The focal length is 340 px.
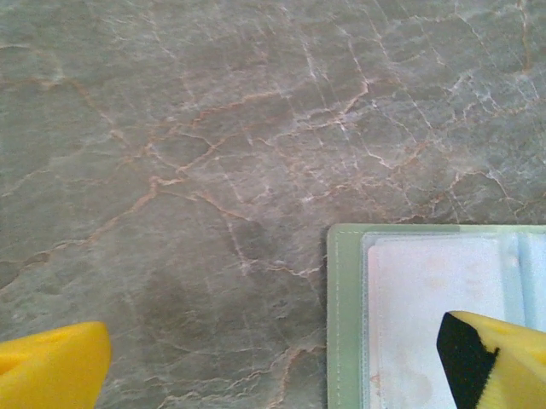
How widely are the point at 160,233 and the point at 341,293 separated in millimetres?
82

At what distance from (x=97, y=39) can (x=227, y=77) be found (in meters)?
0.06

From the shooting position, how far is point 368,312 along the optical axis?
5.40 inches

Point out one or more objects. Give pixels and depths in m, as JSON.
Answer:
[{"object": "pale card", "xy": [426, 290], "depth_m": 0.136}]

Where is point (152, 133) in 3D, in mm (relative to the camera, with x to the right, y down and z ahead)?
(-52, -32, 149)

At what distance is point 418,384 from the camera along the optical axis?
13.3cm

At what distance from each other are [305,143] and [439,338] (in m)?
0.09

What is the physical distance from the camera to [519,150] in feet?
0.50

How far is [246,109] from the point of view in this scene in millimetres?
152

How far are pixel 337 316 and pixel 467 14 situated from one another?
0.16 meters

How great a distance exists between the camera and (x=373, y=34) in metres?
0.16

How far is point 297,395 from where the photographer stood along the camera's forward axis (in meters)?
0.14

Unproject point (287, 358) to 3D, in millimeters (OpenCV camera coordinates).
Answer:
(8, 64, 140)

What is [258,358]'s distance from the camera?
0.14 meters

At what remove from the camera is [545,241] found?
14.7 cm

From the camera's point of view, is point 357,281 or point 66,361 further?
point 357,281

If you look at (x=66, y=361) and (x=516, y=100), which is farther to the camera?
(x=516, y=100)
